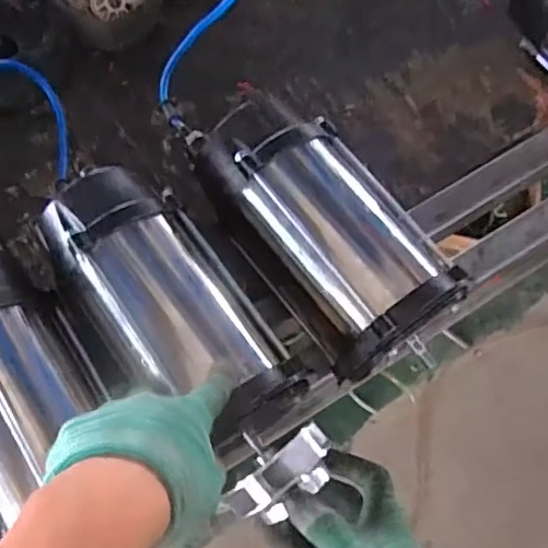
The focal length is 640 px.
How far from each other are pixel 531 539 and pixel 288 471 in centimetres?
116.6

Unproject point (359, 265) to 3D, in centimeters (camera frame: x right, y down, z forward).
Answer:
(7.2, -0.6, 55.8)

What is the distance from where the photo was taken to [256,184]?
0.56m

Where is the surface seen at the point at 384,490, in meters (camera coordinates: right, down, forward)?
(0.087, 0.172, 0.504)

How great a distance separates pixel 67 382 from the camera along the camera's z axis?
0.50 meters

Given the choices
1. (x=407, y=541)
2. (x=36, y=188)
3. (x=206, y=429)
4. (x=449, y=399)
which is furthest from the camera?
(x=449, y=399)

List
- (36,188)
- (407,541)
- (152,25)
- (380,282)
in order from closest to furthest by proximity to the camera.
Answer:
(407,541), (380,282), (36,188), (152,25)

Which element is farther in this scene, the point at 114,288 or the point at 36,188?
the point at 36,188

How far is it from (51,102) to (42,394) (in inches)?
13.97

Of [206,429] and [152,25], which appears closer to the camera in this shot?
[206,429]

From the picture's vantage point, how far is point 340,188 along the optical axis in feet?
1.92

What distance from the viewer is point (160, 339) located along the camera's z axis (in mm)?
504

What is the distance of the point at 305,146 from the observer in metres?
0.59

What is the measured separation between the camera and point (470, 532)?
1383mm

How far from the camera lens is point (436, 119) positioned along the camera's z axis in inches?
30.19

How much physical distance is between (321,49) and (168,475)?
2.089ft

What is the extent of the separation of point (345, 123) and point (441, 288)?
0.963ft

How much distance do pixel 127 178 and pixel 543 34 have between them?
0.51 meters

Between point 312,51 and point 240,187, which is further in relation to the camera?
point 312,51

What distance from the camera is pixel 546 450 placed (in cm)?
150.2

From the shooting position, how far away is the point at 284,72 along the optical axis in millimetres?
798

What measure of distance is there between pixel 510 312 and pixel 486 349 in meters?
0.13

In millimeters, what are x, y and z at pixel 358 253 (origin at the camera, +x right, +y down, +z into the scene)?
(72, -17, 564)
